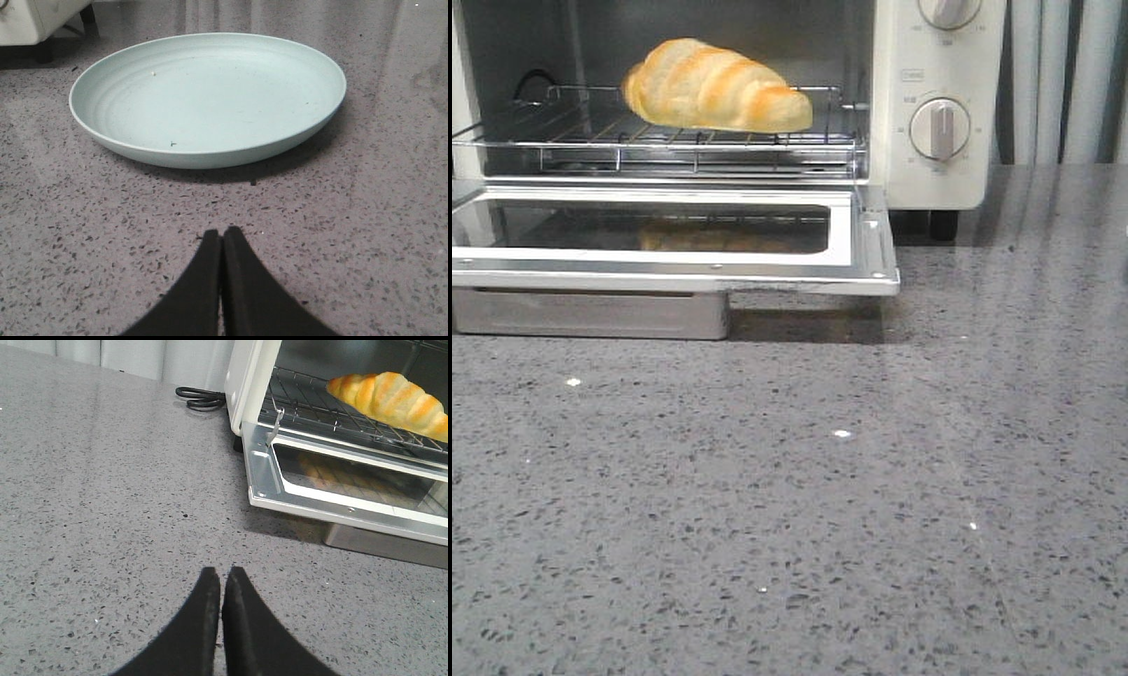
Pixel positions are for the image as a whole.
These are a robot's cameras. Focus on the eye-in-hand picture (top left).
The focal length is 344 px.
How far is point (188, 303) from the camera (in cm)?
7.1
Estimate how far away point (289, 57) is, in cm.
31.0
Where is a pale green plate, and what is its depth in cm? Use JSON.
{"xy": [206, 94], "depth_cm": 28.8}
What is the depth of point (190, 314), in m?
0.067
